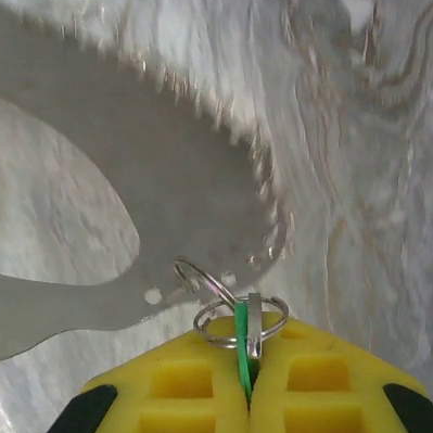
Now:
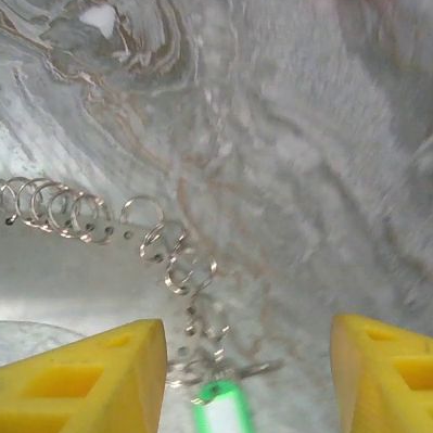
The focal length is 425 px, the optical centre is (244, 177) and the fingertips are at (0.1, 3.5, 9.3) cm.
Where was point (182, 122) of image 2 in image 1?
[375, 164]
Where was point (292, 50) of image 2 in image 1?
out of view
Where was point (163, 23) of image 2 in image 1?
[409, 53]
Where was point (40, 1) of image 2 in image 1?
out of view
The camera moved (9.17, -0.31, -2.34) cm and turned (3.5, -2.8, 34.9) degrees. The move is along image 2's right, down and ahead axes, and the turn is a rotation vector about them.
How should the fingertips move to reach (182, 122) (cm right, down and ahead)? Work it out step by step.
Same point in image 1: (375, 164)
Lens distortion: small
Without the rotation = (375, 164) rotated by (-3.5, 2.8, -34.9) degrees = (372, 109)
Shift in x = 372 − 182 = 190 px
Pixels from centre = 372 − 244 = 128 px
Depth = (focal length × move right − pixels from centre × move ahead) / shift = (425 × 9.17 − 128 × (-2.34)) / 190 = (3897.25 − (-299.52)) / 190 = 4196.77 / 190 = 22.1 cm
Right of the camera = (x − centre x) × depth / focal length = (182 − 244) × 22.1 / 425 = -3.2 cm
Down from the camera = (y − centre y) × depth / focal length = (122 − 177) × 22.1 / 425 = -2.9 cm
Offset = (right, down, depth) − fingertips = (-3.2, -2.9, 22.1) − (0.1, 3.5, 9.3) = (-3.3, -6.4, 12.8) cm
Is that point where the fingertips would close? no
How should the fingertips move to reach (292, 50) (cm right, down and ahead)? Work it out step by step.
Same point in image 1: out of view, so can't triangulate
Estimated depth ≈ 23.6 cm
Right of the camera = (x − centre x) × depth / focal length = (292 − 244) × 23.6 / 425 = 2.7 cm
Down from the camera = (y − centre y) × depth / focal length = (50 − 177) × 23.6 / 425 = -7.1 cm
Offset = (right, down, depth) − fingertips = (2.7, -7.1, 23.6) − (0.1, 3.5, 9.3) = (2.6, -10.6, 14.3) cm
Is that point where the fingertips would close? no
